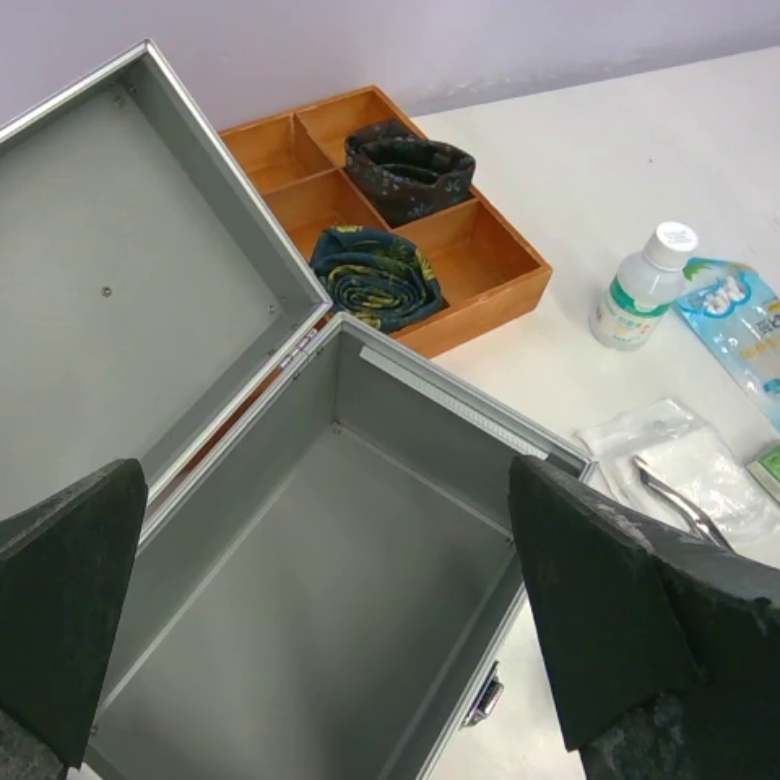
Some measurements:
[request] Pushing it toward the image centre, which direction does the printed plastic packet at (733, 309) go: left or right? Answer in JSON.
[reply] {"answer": "left"}
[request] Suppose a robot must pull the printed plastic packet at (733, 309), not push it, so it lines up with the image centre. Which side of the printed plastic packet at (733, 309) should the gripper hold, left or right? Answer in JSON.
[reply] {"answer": "left"}
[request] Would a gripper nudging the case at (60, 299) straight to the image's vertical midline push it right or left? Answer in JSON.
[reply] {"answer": "right"}
